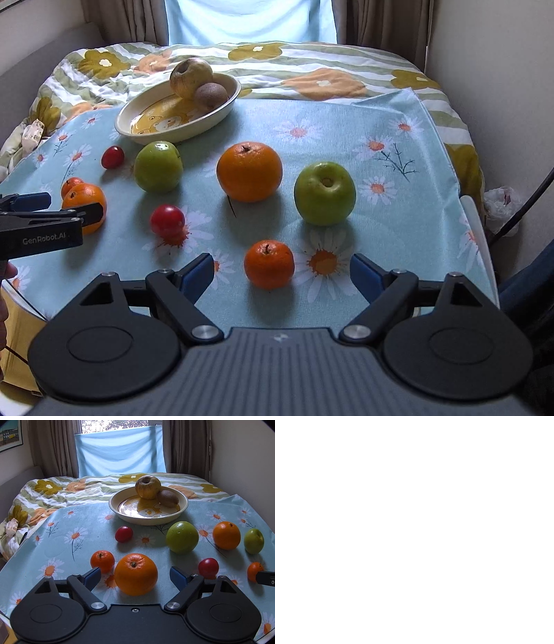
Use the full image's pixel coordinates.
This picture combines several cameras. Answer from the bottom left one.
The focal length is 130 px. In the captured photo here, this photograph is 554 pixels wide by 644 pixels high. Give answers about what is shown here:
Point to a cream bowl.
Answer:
(120, 509)

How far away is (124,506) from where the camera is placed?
13.03 inches

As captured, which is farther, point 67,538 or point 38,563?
point 67,538

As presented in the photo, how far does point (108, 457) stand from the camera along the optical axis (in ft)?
4.36

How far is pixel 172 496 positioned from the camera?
30.0cm

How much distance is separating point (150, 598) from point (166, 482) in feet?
3.24

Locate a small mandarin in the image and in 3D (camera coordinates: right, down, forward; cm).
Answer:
[102,561], at (-4.8, 3.2, 18.2)

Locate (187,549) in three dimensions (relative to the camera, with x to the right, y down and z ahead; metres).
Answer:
(0.083, 0.016, 0.192)

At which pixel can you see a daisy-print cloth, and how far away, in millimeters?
(82, 527), 295 millimeters

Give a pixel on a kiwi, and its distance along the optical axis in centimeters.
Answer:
(167,498), 29.8 centimeters

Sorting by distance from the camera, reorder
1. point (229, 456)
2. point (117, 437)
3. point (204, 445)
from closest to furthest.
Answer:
point (229, 456) → point (204, 445) → point (117, 437)

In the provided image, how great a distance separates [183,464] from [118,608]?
1.58 m

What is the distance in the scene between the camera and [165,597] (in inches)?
6.21

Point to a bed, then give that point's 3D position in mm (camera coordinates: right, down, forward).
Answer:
(51,492), at (-778, -434, 950)

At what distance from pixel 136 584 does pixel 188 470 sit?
5.077 ft

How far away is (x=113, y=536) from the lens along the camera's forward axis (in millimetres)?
261

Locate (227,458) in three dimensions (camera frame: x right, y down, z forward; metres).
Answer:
(0.858, -0.751, 0.775)

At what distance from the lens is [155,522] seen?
0.802 ft

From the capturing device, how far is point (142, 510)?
0.31 m

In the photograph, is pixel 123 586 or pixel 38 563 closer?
pixel 123 586

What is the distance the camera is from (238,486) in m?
0.75

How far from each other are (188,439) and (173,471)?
473 mm

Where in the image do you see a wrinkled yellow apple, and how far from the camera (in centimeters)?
(148, 487), 31.2 centimeters
